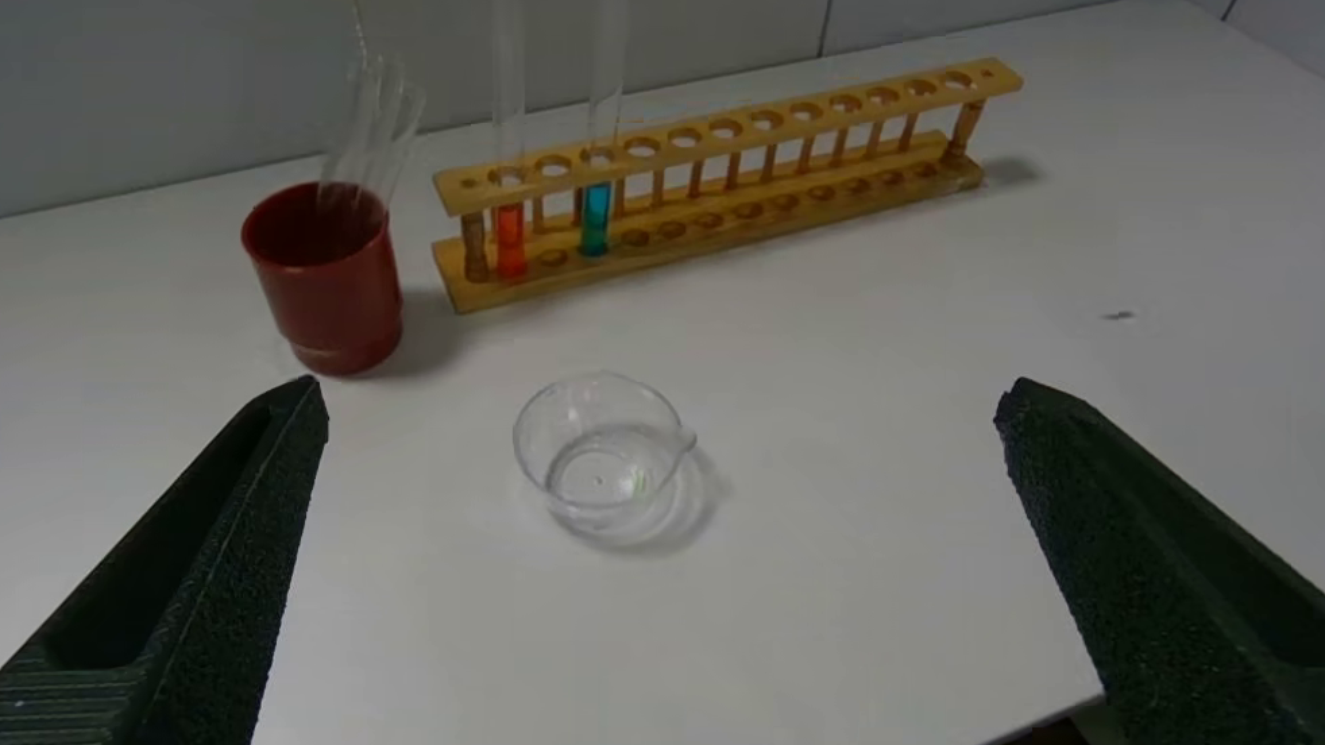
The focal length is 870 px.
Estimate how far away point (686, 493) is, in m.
0.47
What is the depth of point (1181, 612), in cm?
8.4
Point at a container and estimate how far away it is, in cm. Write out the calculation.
Position in the image: (603, 456)
Opposite edges: (518, 420), (674, 481)
Size in pixels = sqrt((674 - 518)^2 + (481 - 420)^2) = 168 px
True size: about 9.1 cm
Distance = focal length * true size / size in pixels = 870 * 9.1 / 168 = 47.1 cm
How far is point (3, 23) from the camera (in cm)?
54.6
